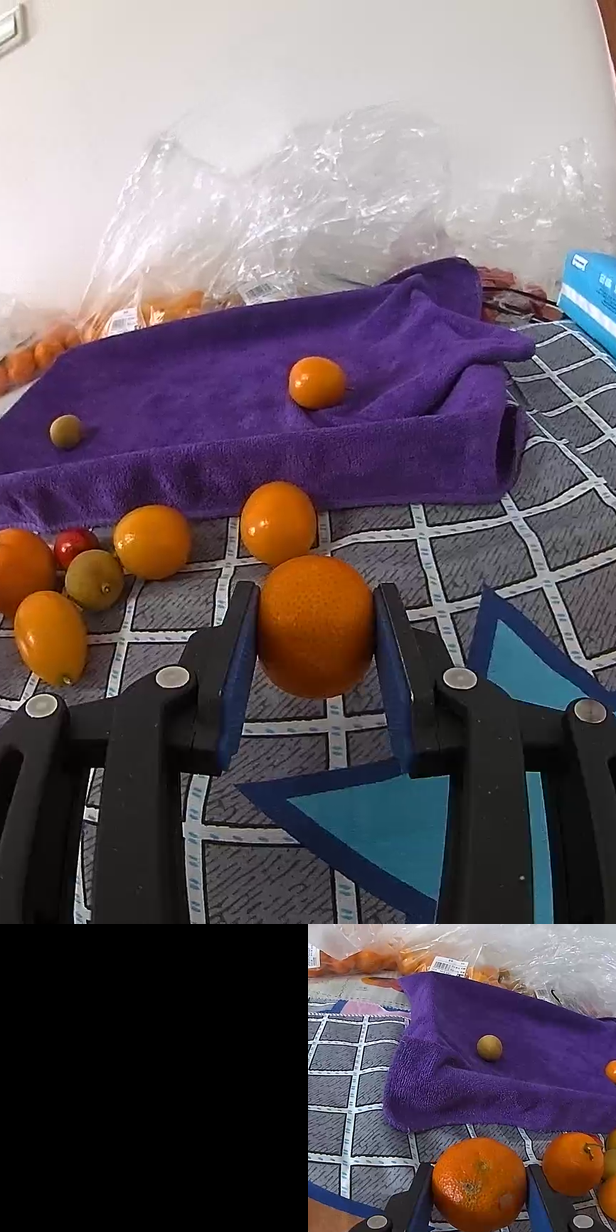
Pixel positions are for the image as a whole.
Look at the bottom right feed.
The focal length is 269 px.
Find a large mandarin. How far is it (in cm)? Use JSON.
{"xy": [480, 1184], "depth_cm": 9.4}
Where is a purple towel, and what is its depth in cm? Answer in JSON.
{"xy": [528, 1070], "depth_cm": 26.2}
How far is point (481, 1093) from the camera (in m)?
0.168
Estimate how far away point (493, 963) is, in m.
0.394
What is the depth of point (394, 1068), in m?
0.148
